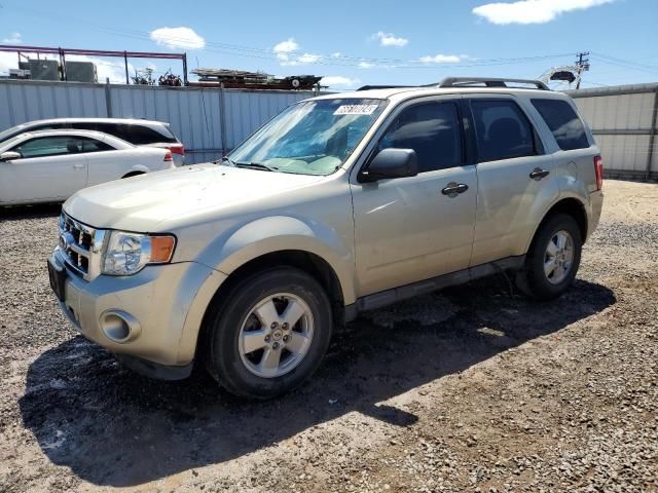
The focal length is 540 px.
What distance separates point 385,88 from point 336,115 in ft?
2.09

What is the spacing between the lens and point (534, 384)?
3.46m

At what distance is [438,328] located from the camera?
4453 millimetres

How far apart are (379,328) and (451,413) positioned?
1.37 meters

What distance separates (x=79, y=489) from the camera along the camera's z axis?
8.21ft

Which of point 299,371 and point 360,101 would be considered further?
point 360,101

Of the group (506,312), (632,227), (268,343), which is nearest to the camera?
(268,343)

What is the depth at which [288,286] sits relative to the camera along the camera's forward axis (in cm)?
318

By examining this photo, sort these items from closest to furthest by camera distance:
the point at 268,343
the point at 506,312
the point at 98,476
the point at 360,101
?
the point at 98,476 → the point at 268,343 → the point at 360,101 → the point at 506,312

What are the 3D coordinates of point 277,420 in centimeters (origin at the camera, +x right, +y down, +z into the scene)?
(-29, 99, 308)

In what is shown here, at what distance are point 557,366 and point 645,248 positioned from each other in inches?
172

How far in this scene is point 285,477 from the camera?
259cm

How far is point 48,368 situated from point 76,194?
120cm

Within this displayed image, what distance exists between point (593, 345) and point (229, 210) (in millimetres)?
2886

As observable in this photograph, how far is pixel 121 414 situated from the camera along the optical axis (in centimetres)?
312

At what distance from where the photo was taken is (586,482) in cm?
252

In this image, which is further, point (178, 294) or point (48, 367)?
point (48, 367)

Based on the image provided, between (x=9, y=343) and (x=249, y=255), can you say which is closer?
(x=249, y=255)

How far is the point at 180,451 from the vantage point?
110 inches

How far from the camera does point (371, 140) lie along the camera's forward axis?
11.7 ft

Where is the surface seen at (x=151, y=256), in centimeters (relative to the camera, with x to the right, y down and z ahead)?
(-91, 5, 280)

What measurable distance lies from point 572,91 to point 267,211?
17396 mm

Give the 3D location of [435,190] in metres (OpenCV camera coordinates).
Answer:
(0.75, -0.40, 3.84)
